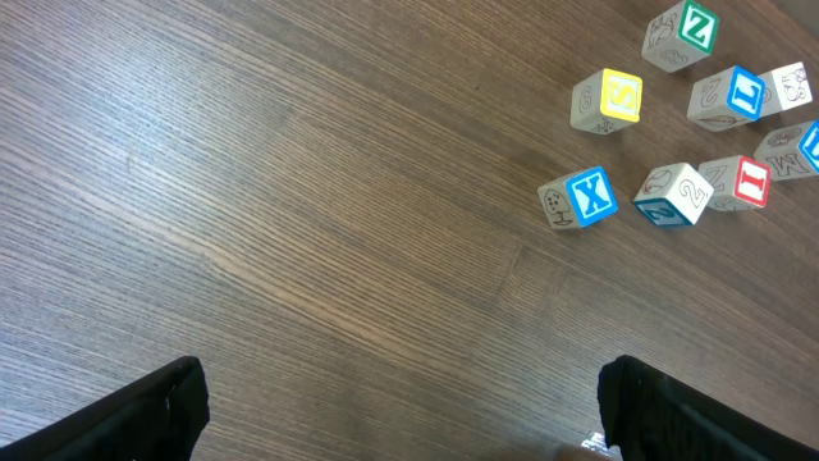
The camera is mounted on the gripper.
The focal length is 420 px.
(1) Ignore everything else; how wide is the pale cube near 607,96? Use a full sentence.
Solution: The true width of the pale cube near 607,96 is 42 mm.
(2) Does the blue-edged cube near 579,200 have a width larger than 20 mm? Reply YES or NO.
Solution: YES
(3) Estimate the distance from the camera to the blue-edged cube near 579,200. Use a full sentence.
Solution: The blue-edged cube near 579,200 is at a depth of 246 mm.
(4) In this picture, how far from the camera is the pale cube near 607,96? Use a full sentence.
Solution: The camera sees the pale cube near 607,96 at a depth of 257 mm.
